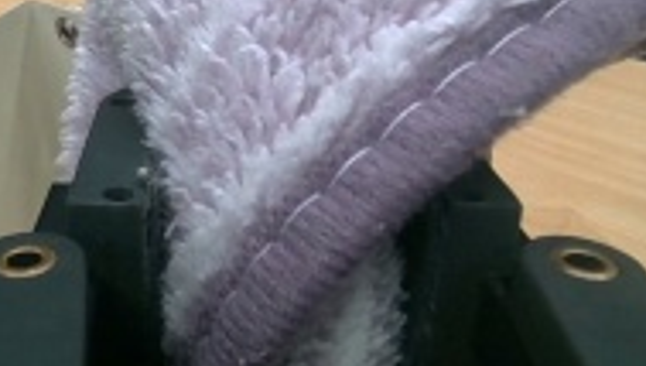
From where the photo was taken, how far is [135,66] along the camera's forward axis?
0.091 m

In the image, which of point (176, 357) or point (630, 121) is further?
point (630, 121)

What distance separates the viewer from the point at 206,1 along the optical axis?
84 millimetres

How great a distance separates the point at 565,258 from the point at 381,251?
0.059ft

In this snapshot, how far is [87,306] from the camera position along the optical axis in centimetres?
6.5

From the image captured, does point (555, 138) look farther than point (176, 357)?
Yes

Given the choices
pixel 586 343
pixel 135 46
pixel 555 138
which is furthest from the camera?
pixel 555 138

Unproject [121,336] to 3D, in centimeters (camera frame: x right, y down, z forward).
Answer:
(-2.1, 1.6, 7.8)

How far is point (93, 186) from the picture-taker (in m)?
0.078

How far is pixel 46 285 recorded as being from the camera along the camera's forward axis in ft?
0.216

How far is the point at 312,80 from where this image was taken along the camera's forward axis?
0.076 meters

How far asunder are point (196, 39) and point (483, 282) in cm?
4.0

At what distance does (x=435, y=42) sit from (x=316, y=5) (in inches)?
0.52

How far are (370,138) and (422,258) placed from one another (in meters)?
0.016

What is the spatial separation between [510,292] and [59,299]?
0.043 meters

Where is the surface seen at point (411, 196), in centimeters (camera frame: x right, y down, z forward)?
(0.8, 0.1, 7.5)

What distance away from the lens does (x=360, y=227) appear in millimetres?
75

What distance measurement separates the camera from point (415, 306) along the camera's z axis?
0.084 m

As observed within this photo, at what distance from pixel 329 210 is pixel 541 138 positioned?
1.206ft

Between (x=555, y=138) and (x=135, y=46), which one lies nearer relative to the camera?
(x=135, y=46)

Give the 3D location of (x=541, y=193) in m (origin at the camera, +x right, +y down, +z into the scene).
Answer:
(0.105, 0.004, 0.390)

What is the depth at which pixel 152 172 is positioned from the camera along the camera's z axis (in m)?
0.084

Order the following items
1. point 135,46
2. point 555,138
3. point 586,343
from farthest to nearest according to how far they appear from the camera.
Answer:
point 555,138 > point 135,46 > point 586,343
